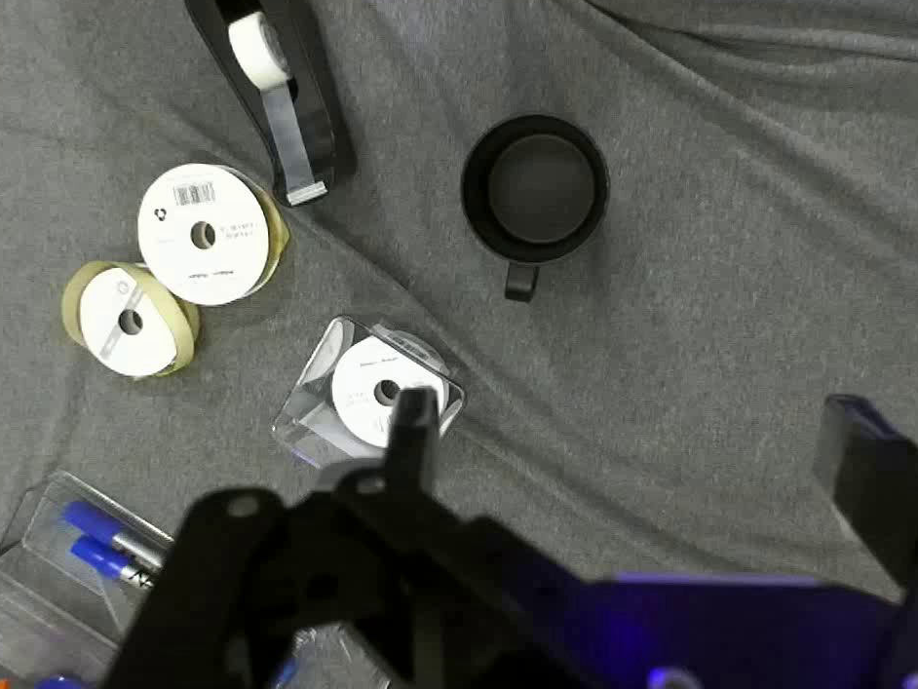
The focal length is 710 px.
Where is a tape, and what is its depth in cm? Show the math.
Position in the image: (127, 320)
Opposite edges: (70, 277), (187, 363)
Size in the image = sqrt((187 - 70)^2 + (363 - 277)^2) = 145 px
Actual size: about 10.7 cm
Distance = focal length * actual size / size in the image = 710 * 10.7 / 145 = 52.4 cm
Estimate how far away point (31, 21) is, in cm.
51.6
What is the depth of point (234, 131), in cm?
51.2
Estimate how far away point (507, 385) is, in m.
0.517
